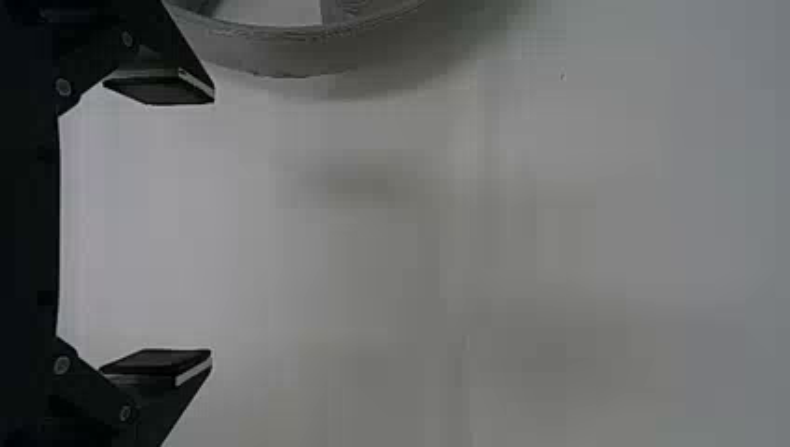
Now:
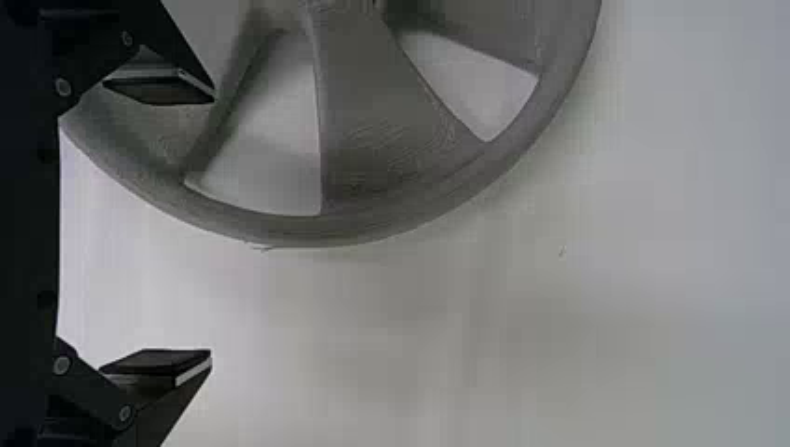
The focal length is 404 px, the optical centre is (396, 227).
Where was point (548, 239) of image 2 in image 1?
[550, 63]
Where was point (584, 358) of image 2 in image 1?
[599, 176]
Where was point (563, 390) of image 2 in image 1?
[583, 209]
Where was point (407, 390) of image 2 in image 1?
[427, 225]
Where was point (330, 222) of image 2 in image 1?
[335, 31]
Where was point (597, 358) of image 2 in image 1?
[612, 175]
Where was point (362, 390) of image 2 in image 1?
[382, 229]
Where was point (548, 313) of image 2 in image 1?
[558, 135]
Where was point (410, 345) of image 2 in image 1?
[426, 179]
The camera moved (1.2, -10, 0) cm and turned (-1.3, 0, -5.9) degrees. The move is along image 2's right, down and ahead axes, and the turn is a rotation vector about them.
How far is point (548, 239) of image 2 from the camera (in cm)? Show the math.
Same point in image 1: (550, 63)
Lens distortion: small
Corrected for the turn = (550, 63) rotated by (1.3, 0, 5.9) degrees = (568, 69)
Parallax in y = 69 - 239 = -170 px
Pixels from centre = 69 - 227 = -158 px
Depth = (focal length * move down - pixels from centre * move ahead) / parallax = (404 * (-10) - (-158) * 0) / (-170) = (-4040 - 0) / (-170) = -4040 / (-170) = 23.8 cm
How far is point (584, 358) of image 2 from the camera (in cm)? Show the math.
Same point in image 1: (599, 176)
Lens distortion: small
Corrected for the turn = (599, 176) rotated by (1.3, 0, 5.9) degrees = (604, 188)
Parallax in y = 188 - 358 = -170 px
Pixels from centre = 188 - 227 = -39 px
Depth = (focal length * move down - pixels from centre * move ahead) / parallax = (404 * (-10) - (-39) * 0) / (-170) = (-4040 - 0) / (-170) = -4040 / (-170) = 23.8 cm
